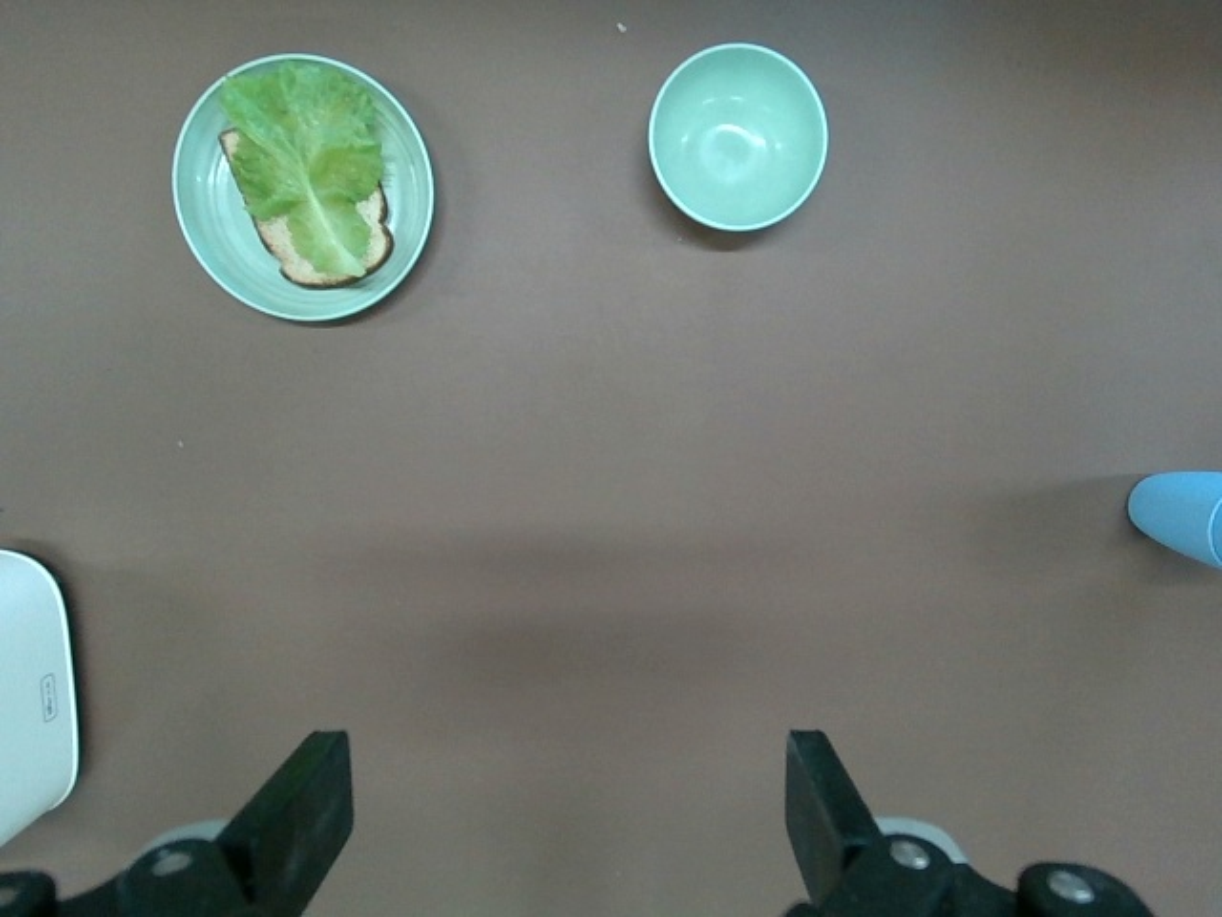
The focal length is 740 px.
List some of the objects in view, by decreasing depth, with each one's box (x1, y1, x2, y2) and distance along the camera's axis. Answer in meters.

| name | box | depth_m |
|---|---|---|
| blue cup | [1128, 470, 1222, 567] | 0.594 |
| white plastic device | [0, 550, 80, 844] | 0.592 |
| mint green bowl | [649, 44, 829, 231] | 0.585 |
| mint green plate | [172, 53, 433, 321] | 0.579 |
| bread slice | [220, 128, 393, 288] | 0.575 |
| green lettuce leaf | [220, 63, 384, 277] | 0.558 |

